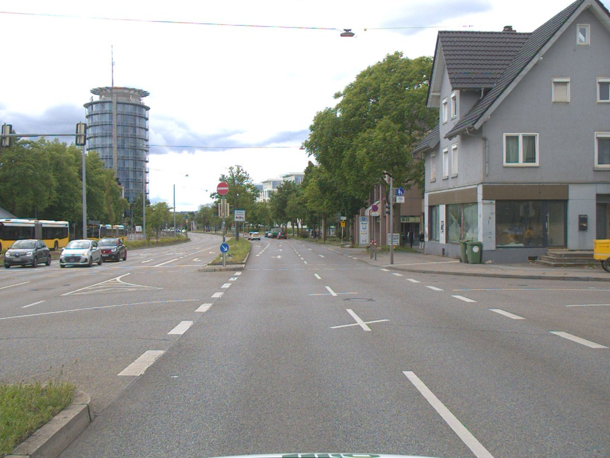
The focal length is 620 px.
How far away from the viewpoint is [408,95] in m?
44.1

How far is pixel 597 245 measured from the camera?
2460 centimetres

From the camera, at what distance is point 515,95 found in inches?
1141

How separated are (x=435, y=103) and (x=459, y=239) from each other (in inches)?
327

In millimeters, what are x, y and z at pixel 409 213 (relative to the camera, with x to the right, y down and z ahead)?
(10139, -1414, 59874)

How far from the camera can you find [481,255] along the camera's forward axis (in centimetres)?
2901

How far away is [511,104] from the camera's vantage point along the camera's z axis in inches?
1141

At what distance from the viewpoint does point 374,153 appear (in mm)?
43797

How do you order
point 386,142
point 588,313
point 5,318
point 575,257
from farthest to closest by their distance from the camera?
point 386,142 → point 575,257 → point 588,313 → point 5,318

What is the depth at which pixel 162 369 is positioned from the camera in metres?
7.05

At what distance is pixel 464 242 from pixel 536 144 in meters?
5.51

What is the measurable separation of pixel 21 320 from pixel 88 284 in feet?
33.1

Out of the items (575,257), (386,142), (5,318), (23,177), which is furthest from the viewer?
(23,177)

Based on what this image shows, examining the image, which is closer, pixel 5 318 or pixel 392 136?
pixel 5 318

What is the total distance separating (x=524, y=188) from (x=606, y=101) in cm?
562

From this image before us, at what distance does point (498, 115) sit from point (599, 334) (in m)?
20.7

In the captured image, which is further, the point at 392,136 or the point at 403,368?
the point at 392,136

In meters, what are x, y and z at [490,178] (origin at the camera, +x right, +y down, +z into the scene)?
(8.66, -2.25, 28.92)

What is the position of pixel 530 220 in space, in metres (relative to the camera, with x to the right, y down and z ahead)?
(12.15, -0.46, 33.36)

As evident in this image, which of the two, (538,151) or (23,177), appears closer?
(538,151)

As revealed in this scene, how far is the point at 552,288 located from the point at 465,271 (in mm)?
5463

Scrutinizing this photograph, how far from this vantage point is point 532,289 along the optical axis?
57.8ft

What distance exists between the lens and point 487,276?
74.5 feet
